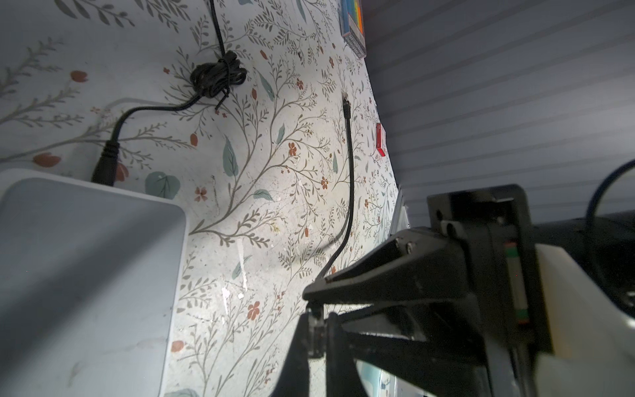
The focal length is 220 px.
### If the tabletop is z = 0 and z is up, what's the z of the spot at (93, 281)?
approximately 0.9 inches

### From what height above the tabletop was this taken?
approximately 6.3 inches

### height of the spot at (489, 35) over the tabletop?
approximately 9.8 inches

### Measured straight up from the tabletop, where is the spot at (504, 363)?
approximately 6.6 inches

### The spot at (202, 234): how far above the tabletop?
approximately 0.0 inches

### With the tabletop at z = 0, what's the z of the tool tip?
approximately 4.0 inches

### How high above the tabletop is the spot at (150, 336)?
approximately 0.9 inches

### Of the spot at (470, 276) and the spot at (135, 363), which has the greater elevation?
the spot at (470, 276)

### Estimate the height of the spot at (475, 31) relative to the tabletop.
approximately 8.9 inches

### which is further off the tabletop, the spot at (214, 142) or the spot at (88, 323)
the spot at (88, 323)

